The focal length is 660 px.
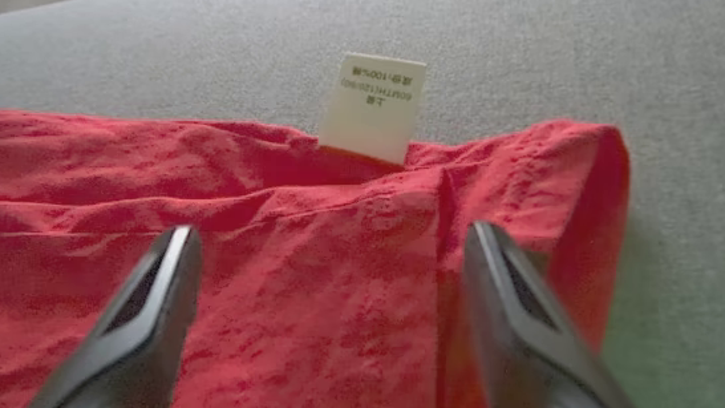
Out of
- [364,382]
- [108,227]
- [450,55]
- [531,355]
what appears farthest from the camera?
[450,55]

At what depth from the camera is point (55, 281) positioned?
183mm

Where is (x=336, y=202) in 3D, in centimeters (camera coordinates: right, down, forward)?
(-0.7, 0.0, 17.2)

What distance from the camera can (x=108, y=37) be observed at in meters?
0.313

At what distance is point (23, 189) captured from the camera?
0.689 ft

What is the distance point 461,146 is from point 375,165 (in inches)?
1.01

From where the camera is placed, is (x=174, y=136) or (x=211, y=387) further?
(x=174, y=136)

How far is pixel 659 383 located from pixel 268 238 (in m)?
0.097

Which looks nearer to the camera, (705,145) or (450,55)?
(705,145)

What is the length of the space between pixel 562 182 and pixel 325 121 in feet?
0.266

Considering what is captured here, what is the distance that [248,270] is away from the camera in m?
0.172

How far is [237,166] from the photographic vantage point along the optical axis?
204 mm

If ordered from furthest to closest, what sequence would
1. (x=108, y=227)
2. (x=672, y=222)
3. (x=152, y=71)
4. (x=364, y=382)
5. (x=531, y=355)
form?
(x=152, y=71)
(x=108, y=227)
(x=672, y=222)
(x=364, y=382)
(x=531, y=355)

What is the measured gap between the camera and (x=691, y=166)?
17.4 cm

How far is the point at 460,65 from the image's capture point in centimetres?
22.4

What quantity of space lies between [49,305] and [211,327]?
2.12 inches

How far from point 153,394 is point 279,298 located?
76 mm

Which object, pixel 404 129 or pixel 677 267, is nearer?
pixel 677 267

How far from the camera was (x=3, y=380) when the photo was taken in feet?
0.545

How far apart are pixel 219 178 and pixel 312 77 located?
0.203ft

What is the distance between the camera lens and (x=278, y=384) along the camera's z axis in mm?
147

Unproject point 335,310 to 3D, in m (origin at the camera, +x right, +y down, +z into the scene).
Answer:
(-0.007, 0.025, 0.155)

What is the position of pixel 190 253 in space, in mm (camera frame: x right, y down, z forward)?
(-27, 8, 103)
